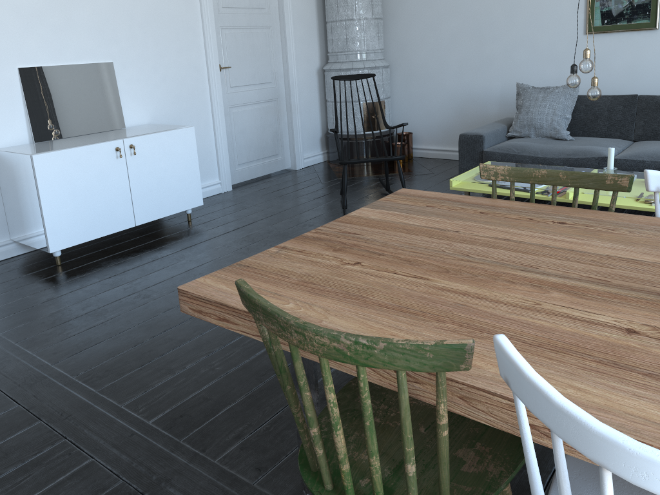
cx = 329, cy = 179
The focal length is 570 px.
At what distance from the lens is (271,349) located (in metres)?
1.06

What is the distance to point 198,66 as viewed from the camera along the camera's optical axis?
16.2 ft

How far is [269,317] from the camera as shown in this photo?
0.96 meters

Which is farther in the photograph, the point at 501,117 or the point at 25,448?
the point at 501,117

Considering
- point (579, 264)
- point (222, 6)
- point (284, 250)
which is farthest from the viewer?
point (222, 6)

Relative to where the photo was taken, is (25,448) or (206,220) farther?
(206,220)

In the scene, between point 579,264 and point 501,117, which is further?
point 501,117

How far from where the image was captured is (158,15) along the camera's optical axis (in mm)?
4573

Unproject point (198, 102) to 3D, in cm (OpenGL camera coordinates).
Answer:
(-115, 67, -496)

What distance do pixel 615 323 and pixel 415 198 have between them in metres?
0.95

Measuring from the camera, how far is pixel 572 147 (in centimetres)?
434

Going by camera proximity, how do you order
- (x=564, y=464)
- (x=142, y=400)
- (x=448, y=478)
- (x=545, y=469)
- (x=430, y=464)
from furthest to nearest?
1. (x=142, y=400)
2. (x=545, y=469)
3. (x=430, y=464)
4. (x=448, y=478)
5. (x=564, y=464)

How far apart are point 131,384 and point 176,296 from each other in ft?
2.67

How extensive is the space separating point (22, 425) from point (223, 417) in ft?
2.37

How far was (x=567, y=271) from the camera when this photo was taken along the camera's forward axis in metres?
1.28

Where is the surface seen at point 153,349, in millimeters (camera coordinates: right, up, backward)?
(-777, -743, -2491)

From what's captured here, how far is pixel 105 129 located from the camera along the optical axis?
13.9 ft

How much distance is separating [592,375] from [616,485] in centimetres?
30

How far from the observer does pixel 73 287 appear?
10.6 ft

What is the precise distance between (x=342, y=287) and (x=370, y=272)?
0.34ft

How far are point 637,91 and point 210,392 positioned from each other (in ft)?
14.4

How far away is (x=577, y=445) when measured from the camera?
0.64 meters

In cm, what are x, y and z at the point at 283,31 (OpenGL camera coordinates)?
(-47, 150, -574)
